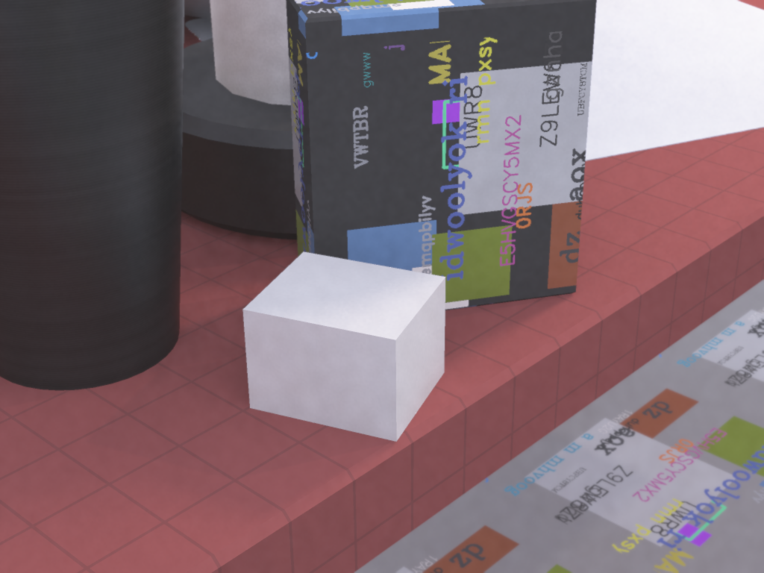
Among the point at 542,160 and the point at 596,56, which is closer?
the point at 542,160

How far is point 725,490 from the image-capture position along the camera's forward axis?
1.484m

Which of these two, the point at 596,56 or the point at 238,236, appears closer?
the point at 238,236

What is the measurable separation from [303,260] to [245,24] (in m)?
0.103

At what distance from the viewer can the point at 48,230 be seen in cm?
27.5

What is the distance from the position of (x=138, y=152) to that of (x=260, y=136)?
0.084 meters

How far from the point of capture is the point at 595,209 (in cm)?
39.1

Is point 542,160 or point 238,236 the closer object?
point 542,160

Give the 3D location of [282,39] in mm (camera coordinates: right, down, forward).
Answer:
(-30, -74, 367)

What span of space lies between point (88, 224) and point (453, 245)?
3.83 inches

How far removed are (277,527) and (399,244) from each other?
0.304 ft

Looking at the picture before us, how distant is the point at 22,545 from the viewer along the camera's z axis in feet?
0.815

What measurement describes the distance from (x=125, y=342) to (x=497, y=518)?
118.8 centimetres

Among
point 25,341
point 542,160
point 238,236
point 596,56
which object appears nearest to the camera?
point 25,341

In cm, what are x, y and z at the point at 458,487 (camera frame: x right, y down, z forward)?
(1.9, 5.0, 30.3)

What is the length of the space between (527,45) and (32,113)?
120 millimetres

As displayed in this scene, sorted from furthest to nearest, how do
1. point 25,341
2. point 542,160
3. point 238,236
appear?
point 238,236 → point 542,160 → point 25,341

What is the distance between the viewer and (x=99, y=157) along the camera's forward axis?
27.0 centimetres

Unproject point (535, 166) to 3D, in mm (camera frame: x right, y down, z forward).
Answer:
(40, -31, 319)

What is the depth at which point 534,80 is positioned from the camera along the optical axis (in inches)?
12.11

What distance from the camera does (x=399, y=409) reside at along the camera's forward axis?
0.909 ft

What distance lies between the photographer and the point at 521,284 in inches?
13.17

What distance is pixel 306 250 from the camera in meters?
0.327
